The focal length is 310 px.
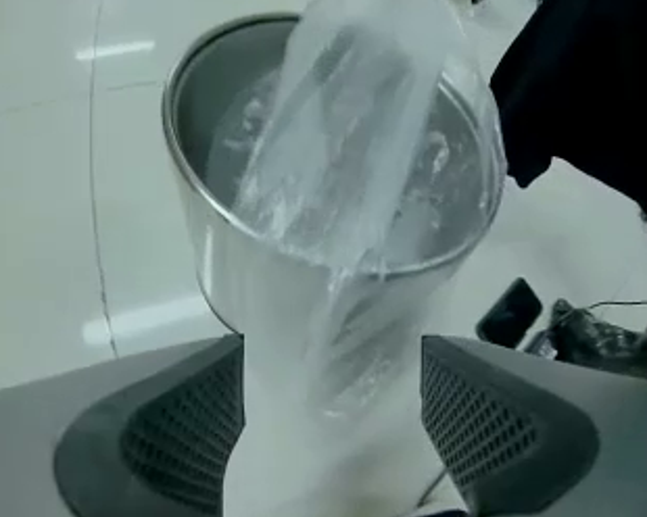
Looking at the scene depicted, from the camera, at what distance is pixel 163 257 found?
1.376ft

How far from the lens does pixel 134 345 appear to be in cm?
37.4

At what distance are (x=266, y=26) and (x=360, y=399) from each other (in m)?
0.454

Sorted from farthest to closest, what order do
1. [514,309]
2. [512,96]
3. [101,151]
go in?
[514,309]
[101,151]
[512,96]

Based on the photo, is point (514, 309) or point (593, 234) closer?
point (514, 309)

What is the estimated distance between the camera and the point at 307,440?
392mm

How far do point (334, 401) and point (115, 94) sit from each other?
63.8 cm

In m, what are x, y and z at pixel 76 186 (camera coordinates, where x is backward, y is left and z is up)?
(-0.408, 0.386, 0.095)

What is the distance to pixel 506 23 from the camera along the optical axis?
4.073ft

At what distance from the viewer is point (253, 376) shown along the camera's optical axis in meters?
0.403

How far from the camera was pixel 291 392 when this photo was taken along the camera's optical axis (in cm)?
40.8

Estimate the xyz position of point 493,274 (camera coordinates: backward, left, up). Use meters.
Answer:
(-0.562, -0.321, -0.039)

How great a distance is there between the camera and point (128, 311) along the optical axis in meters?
0.383

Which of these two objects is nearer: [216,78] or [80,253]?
[216,78]

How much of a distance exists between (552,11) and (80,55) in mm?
851

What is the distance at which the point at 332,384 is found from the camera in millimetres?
426

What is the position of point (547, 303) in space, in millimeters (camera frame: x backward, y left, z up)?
(-560, -443, -107)

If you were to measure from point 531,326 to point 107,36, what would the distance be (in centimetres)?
106.9

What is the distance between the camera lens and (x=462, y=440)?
0.254ft

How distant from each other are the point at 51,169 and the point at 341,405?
56.4cm

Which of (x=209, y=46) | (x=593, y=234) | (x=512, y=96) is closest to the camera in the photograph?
(x=209, y=46)

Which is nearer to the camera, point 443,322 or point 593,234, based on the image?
point 443,322

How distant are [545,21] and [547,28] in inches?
0.44
